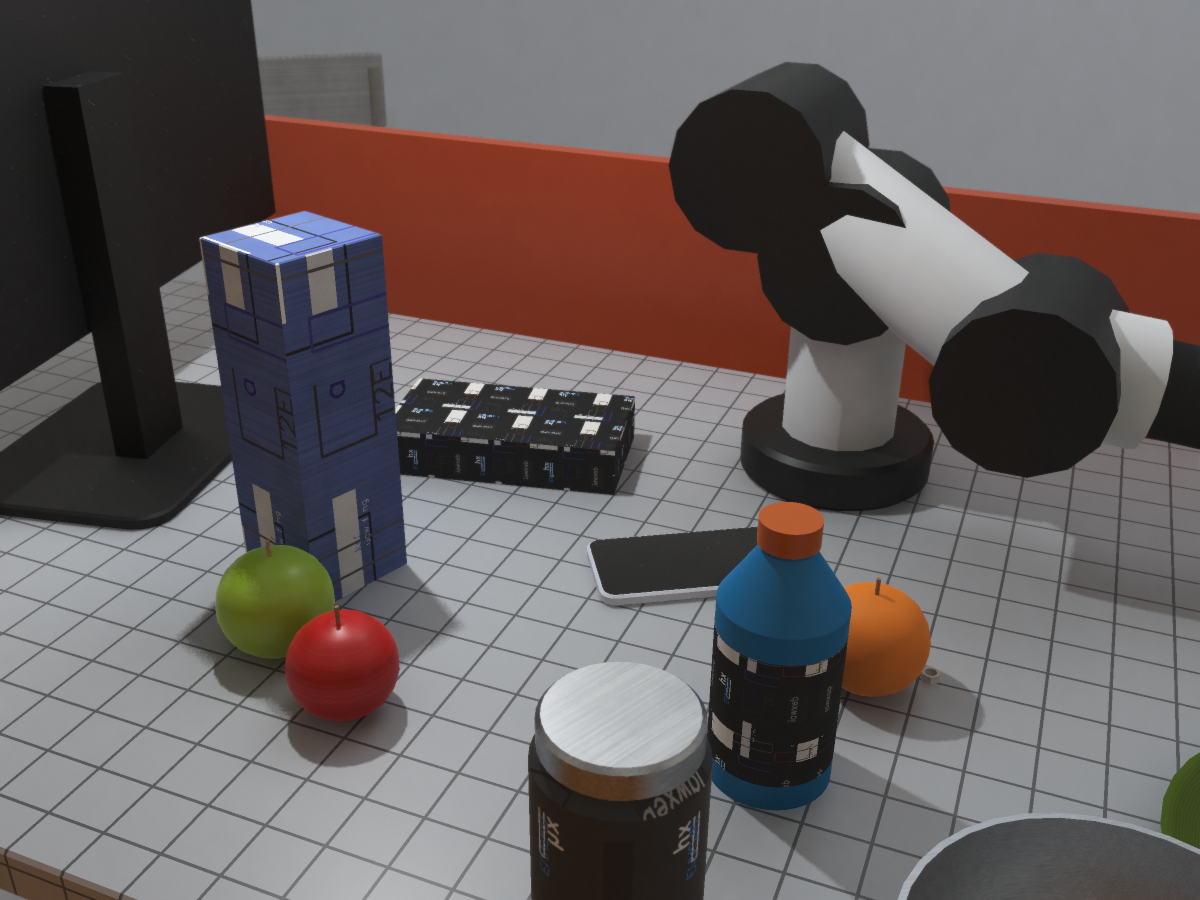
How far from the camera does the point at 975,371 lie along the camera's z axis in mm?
717

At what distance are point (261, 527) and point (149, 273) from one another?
0.812 feet

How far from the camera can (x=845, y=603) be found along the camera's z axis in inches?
22.12

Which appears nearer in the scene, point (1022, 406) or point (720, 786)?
point (720, 786)

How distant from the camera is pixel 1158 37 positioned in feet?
9.584

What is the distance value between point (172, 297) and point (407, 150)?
286 mm

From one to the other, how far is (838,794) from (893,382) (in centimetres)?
34.5

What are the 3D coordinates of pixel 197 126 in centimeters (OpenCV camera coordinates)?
(-32.7, -26.3, 97.2)

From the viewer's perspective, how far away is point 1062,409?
705mm

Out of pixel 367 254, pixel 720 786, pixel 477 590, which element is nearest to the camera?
pixel 720 786

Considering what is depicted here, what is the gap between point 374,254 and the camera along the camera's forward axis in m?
0.685

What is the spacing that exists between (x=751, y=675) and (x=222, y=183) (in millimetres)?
692

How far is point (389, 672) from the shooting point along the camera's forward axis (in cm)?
63.3

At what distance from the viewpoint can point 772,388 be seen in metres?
1.043

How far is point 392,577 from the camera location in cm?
77.3

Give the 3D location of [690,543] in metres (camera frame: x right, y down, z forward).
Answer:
(0.060, 0.062, 0.798)

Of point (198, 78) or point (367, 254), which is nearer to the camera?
point (367, 254)
